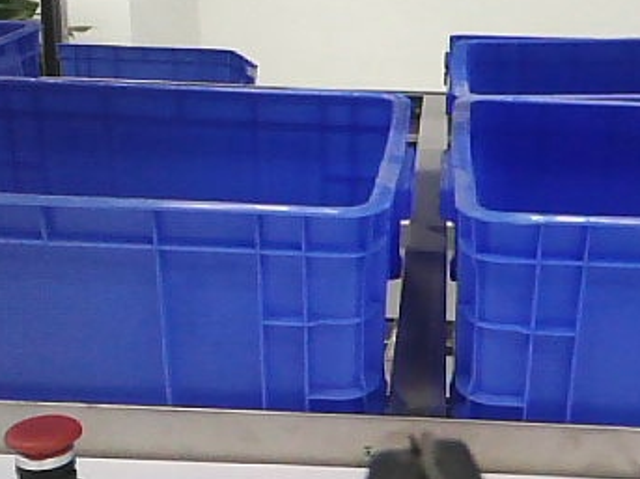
Looking at this photo, what's the depth of the spot at (461,451)?
~108 millimeters
The spot at (75,256) closer than 250 millimeters to the lens? Return a boolean.
False
Does the spot at (25,23) or the spot at (193,293) sit farther from the camera?
The spot at (25,23)
Camera-to-spot at (435,474) range?
~102 millimeters
The spot at (303,457) or the spot at (125,129): which one is nearer the camera?
The spot at (303,457)
